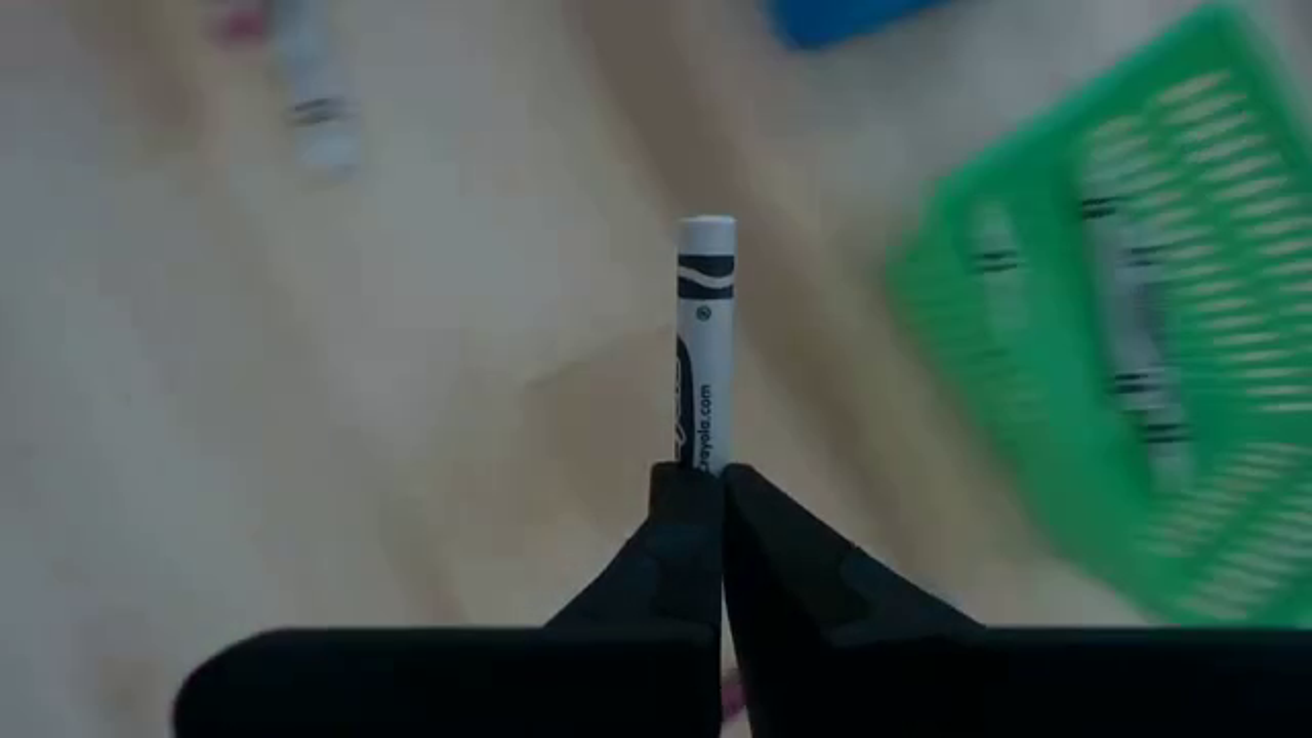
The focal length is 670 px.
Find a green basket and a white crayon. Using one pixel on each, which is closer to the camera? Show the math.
Green basket: at (1146, 390), depth: about 22.3 cm
White crayon: at (706, 337), depth: about 9.5 cm
Compare the depths: 9.5 < 22.3
Closer to the camera: white crayon
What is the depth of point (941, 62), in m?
0.229
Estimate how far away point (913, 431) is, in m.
0.220
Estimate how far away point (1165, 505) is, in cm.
22.6
